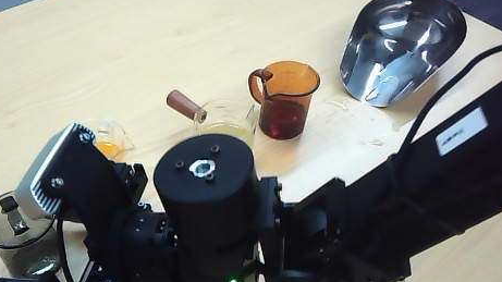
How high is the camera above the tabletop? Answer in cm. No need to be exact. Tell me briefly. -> The camera is at 37 cm.
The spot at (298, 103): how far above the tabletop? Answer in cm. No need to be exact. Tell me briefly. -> Its height is 5 cm.
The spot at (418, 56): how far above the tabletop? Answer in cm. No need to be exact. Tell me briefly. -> Its height is 3 cm.
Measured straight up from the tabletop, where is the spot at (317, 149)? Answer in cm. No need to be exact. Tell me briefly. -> Its height is 0 cm.
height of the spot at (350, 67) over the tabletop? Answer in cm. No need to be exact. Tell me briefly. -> Its height is 2 cm.
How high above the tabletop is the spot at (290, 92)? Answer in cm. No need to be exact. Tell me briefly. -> Its height is 5 cm.
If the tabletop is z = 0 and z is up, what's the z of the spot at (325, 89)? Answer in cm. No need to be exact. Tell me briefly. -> Its height is 0 cm.
